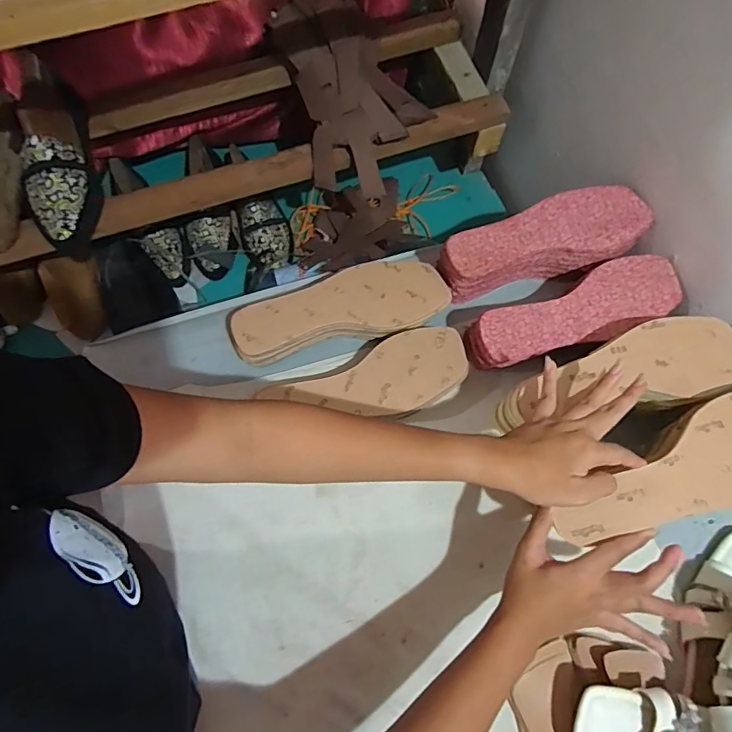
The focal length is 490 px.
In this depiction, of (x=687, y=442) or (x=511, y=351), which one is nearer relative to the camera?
(x=687, y=442)

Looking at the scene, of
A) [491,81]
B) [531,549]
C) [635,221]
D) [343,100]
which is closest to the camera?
[531,549]

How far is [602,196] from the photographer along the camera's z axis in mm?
583

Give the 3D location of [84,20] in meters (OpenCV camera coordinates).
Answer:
(-0.216, -0.265, 0.374)

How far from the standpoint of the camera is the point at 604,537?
40.9cm

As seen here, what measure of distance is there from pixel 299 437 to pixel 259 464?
0.113 feet

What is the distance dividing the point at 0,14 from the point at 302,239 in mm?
494

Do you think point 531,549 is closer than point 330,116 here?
Yes

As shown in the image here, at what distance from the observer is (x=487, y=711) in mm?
362

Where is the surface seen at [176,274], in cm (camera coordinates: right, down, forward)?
(-29.7, -14.4, 76.5)

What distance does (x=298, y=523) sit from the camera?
524 millimetres

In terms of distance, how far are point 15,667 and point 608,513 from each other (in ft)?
1.344

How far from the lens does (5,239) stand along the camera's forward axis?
559 millimetres

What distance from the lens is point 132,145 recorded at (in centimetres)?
76.6

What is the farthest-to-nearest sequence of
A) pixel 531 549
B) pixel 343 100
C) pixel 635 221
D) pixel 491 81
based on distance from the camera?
pixel 491 81 → pixel 343 100 → pixel 635 221 → pixel 531 549

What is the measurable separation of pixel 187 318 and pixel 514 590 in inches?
18.71

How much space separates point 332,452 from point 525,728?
0.340 meters

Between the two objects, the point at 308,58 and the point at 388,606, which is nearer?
the point at 388,606

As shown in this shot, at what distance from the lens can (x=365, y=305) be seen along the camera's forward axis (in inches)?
21.93

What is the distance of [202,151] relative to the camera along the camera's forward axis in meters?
0.817

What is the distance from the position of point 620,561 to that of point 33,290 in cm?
84.2

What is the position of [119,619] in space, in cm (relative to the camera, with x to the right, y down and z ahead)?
(-12.2, 12.5, 24.2)

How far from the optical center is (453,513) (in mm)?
526
